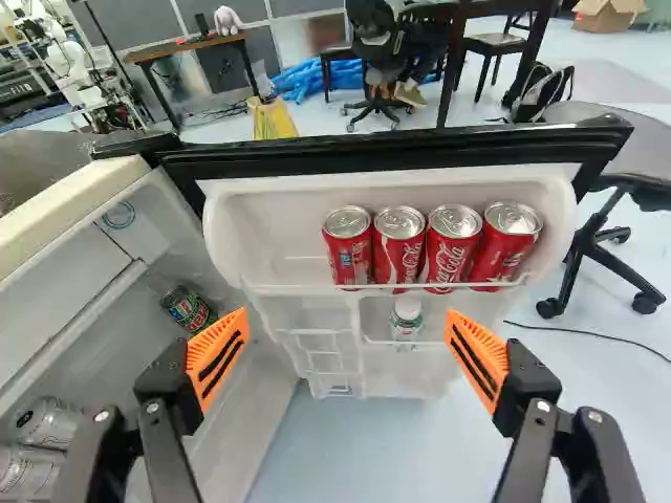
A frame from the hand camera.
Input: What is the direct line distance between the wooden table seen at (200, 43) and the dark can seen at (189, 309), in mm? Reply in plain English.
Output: From the wooden table seen at (200, 43) to the dark can seen at (189, 309) it is 2742mm.
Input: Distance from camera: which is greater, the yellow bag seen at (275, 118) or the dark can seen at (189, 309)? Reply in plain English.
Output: Of the pair the yellow bag seen at (275, 118) and the dark can seen at (189, 309), the one farther out is the yellow bag.
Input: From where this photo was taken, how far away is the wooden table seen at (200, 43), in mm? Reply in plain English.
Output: Measured from the camera, the wooden table seen at (200, 43) is 2119mm away.
